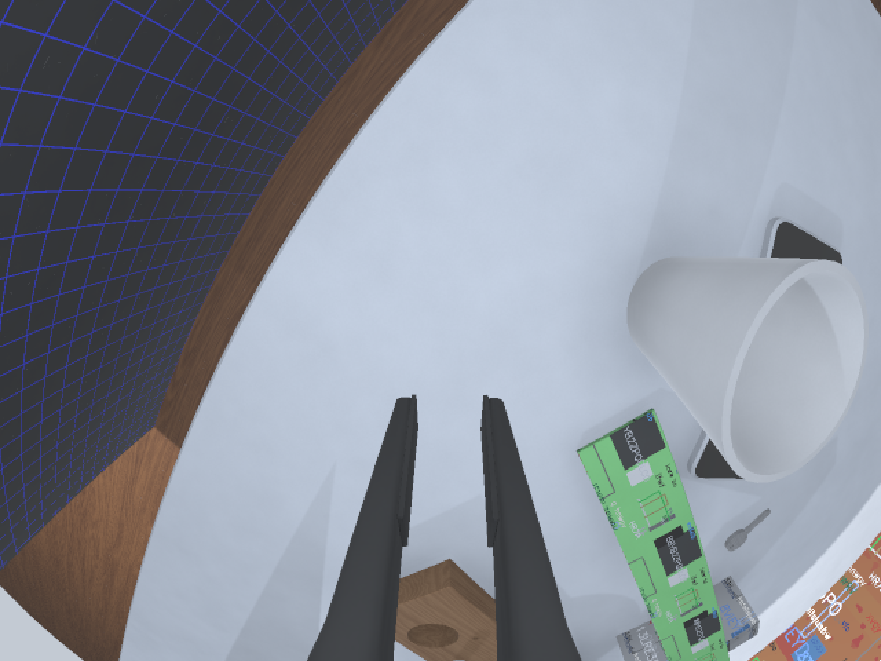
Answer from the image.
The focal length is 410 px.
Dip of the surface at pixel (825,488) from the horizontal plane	0 deg
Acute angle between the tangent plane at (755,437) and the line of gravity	7 deg
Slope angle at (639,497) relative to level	14 deg
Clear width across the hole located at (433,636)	0.03 m
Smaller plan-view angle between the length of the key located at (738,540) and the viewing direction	44 deg
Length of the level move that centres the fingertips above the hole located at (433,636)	0.20 m
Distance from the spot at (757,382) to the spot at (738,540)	0.18 m
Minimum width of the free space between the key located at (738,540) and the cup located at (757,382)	0.17 m
